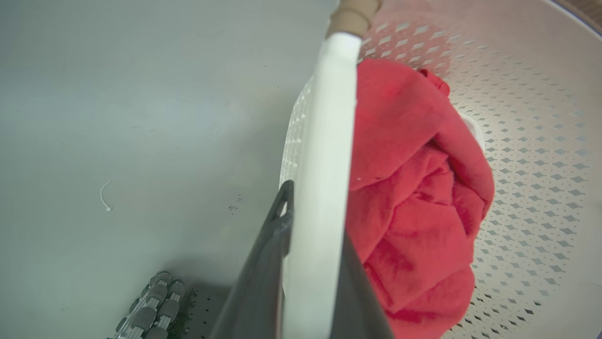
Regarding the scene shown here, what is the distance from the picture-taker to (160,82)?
30.4 cm

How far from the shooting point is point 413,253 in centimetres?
11.5

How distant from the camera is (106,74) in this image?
284 mm

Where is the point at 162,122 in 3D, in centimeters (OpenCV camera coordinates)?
(-19.1, -7.9, 30.9)

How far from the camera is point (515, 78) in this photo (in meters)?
0.17

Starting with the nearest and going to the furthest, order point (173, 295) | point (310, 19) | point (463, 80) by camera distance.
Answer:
point (463, 80), point (173, 295), point (310, 19)

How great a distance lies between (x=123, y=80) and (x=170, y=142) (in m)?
0.10

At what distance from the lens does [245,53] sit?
12.96 inches

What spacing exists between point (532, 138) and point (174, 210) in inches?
16.67

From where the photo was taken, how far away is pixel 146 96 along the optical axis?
301mm

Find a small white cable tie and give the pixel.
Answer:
[104,197]

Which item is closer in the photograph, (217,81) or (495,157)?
(495,157)

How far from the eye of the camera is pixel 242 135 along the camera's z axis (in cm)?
33.9

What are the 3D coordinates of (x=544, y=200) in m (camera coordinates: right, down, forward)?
(0.228, 0.019, 0.205)

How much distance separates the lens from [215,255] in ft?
1.15

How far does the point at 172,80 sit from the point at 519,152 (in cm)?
41.6

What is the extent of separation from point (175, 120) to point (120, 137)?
2.89 inches

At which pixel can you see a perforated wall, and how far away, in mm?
(518, 117), 206 mm

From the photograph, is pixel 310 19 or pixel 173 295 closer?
pixel 173 295
